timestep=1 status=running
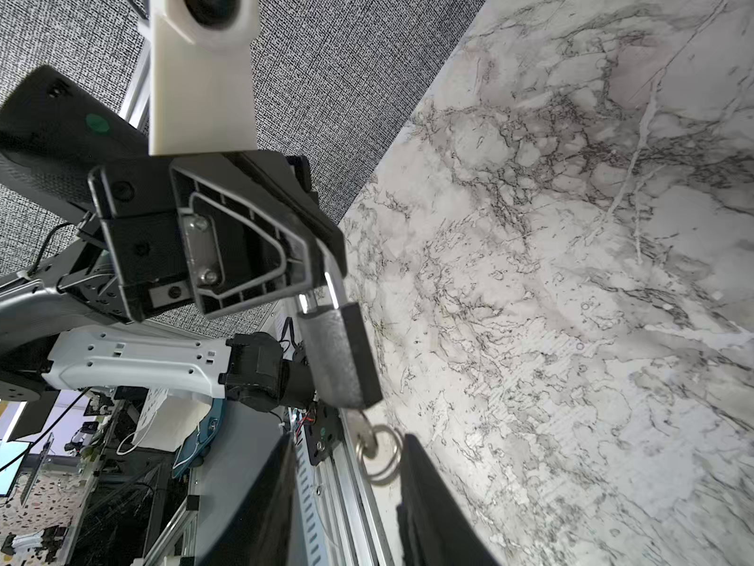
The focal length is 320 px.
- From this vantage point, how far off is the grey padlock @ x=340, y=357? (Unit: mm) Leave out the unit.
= 91
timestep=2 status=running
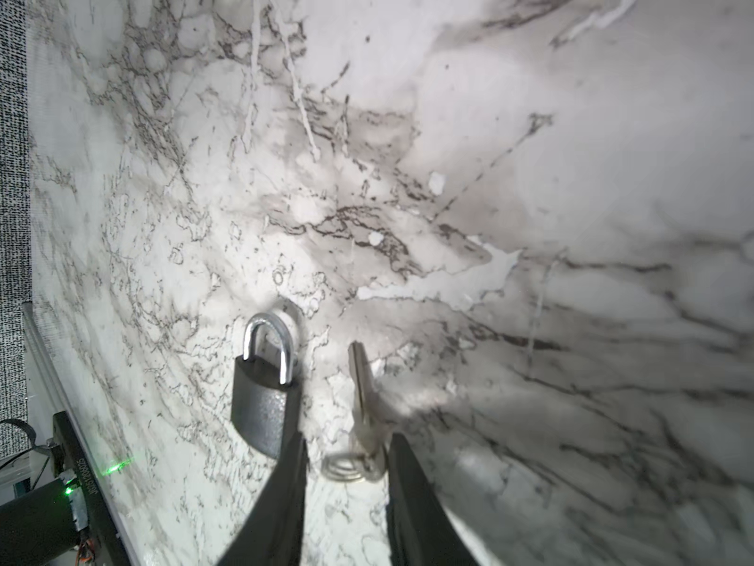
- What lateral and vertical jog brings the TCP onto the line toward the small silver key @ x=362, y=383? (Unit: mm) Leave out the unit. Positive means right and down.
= [5, -9]
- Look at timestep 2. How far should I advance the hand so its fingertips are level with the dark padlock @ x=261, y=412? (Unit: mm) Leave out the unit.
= 25
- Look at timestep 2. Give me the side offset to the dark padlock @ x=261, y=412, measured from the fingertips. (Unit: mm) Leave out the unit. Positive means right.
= -33
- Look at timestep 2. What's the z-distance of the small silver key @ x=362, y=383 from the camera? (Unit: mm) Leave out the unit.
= 106
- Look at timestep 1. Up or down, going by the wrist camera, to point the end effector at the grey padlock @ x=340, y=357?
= up
